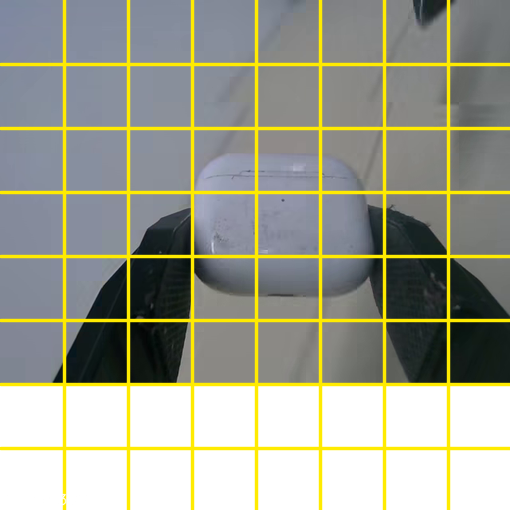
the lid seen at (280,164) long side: 4.3 centimetres
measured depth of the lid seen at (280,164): 9.2 centimetres
